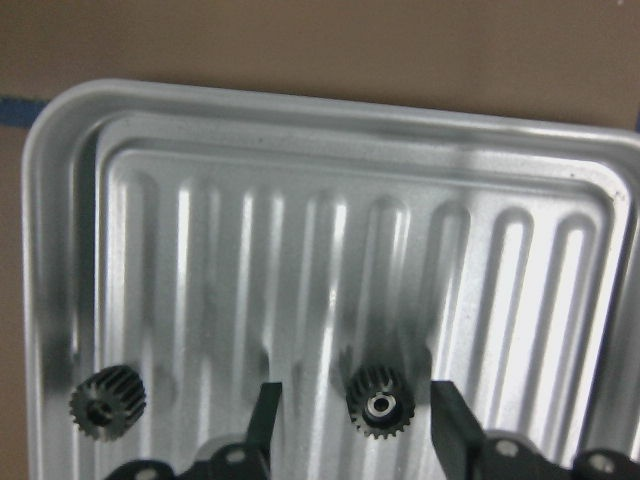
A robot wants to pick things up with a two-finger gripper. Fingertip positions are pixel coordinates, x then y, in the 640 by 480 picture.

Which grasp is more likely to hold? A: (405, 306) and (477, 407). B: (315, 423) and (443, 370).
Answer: B

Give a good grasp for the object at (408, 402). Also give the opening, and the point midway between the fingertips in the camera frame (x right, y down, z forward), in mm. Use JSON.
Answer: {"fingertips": [[314, 410], [444, 383]], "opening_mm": 44, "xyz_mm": [19, 52, 155]}

